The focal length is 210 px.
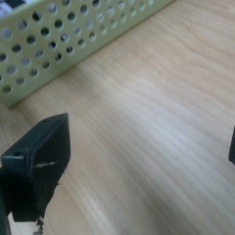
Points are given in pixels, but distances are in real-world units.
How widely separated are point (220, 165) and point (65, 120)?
0.12m

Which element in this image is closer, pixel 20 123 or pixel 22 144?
pixel 22 144

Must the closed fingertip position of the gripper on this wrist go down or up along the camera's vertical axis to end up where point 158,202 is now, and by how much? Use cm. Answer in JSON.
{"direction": "down", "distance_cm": 5.3}

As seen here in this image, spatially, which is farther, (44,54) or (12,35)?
(44,54)

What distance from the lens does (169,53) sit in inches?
9.04

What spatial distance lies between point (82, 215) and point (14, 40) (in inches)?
6.08

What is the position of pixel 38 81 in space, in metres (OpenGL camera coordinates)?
(-0.083, 0.038, -0.228)

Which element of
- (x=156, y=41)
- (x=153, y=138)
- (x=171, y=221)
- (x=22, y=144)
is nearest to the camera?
(x=22, y=144)

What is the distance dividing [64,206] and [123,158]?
0.06 m

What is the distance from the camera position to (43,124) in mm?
82

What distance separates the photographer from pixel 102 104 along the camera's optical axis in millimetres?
207

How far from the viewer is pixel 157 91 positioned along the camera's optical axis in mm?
203

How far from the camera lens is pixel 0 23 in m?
0.17

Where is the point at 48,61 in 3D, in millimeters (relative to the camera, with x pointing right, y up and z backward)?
(-70, 58, -221)

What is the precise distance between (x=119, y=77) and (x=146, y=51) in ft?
0.16

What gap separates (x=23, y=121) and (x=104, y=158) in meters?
0.09

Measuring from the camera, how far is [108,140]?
18.3cm

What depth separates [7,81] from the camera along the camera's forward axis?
8.12 inches

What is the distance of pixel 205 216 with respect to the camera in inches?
5.39

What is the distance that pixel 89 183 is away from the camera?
0.543ft

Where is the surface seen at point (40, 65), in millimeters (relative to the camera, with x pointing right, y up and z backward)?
(-77, 53, -218)

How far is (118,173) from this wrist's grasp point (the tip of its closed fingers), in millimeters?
67

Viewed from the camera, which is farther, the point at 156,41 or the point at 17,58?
the point at 156,41

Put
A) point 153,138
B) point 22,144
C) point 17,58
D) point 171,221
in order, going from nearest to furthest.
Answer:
point 22,144
point 171,221
point 153,138
point 17,58

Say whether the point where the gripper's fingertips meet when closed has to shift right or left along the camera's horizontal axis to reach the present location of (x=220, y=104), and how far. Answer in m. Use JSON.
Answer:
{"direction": "right", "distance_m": 0.076}

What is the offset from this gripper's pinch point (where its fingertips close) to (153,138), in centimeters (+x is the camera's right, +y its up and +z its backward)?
(1.5, -1.1, -6.4)

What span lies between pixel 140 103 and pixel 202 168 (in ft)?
0.26
